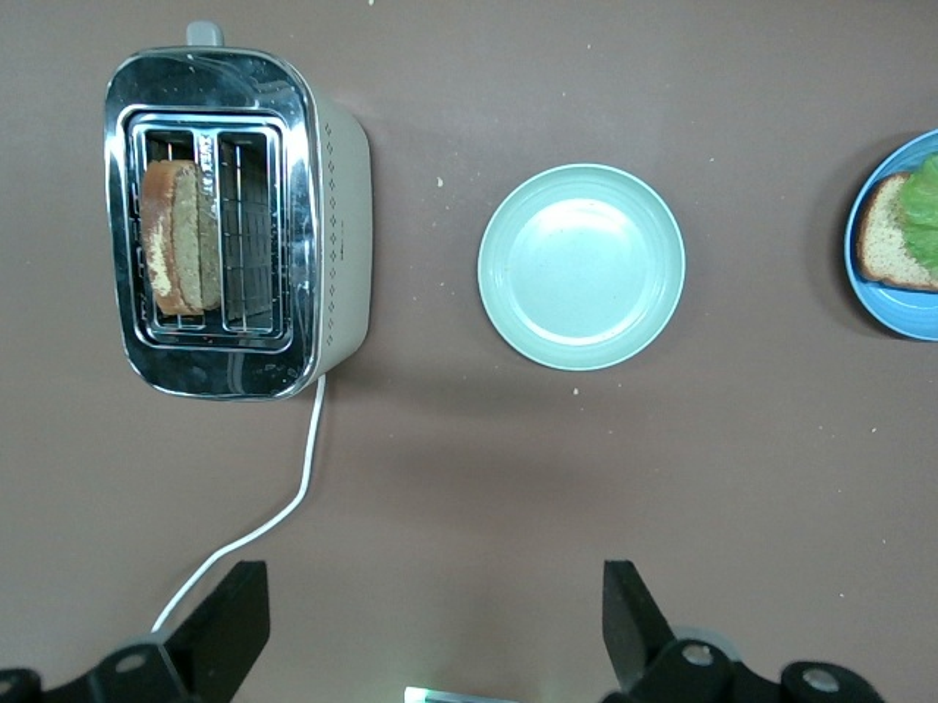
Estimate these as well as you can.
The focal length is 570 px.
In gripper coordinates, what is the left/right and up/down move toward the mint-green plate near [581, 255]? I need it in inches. The gripper should go 4.6in right and 5.0in up.
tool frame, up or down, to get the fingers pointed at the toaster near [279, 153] Move the gripper up.
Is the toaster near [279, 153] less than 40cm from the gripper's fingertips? yes
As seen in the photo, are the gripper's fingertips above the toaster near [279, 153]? No.
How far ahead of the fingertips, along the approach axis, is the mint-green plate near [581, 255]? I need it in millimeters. Roughly 410mm.
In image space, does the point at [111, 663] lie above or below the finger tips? The point at [111, 663] appears below the finger tips in the picture.
